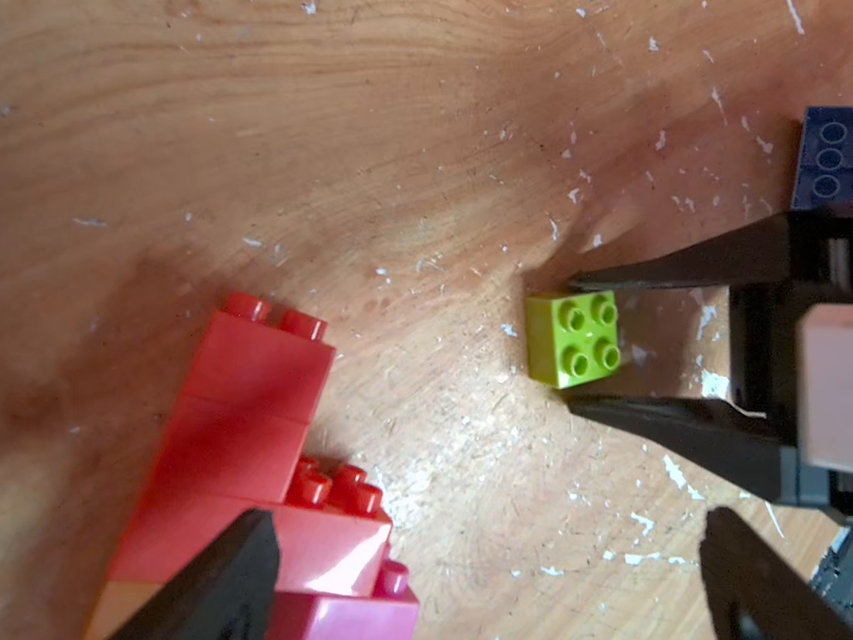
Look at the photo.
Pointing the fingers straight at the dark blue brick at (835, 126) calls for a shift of 20.4 cm to the right and 1.4 cm up.
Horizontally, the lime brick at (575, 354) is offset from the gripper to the right.
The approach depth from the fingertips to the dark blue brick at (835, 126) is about 23.1 cm.
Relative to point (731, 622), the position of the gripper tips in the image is higher.
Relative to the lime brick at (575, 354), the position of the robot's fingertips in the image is lower.
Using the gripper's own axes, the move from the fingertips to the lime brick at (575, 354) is 3.4 cm to the right, 3.2 cm down and 9.2 cm forward.
